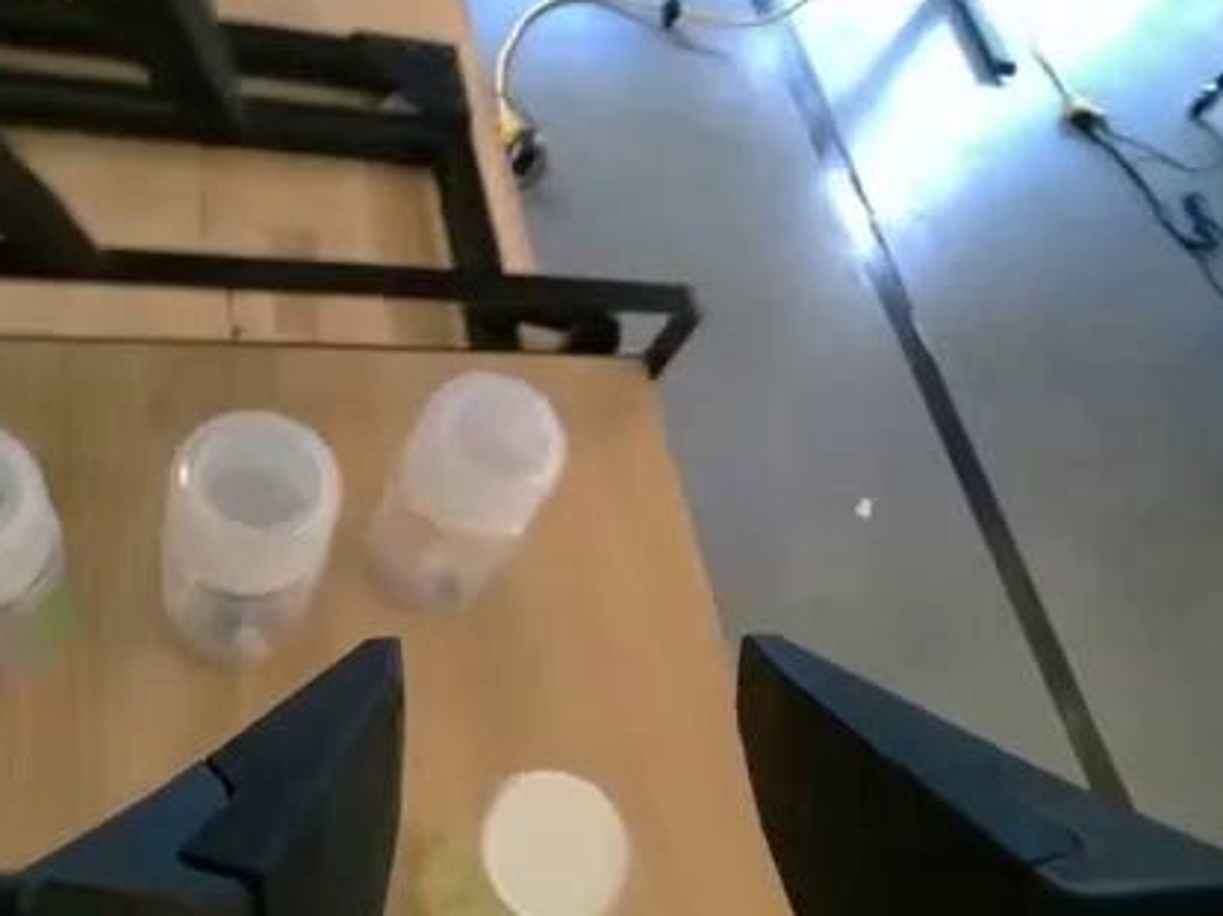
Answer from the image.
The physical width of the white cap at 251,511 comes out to 32 millimetres.
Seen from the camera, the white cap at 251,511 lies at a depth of 186 millimetres.
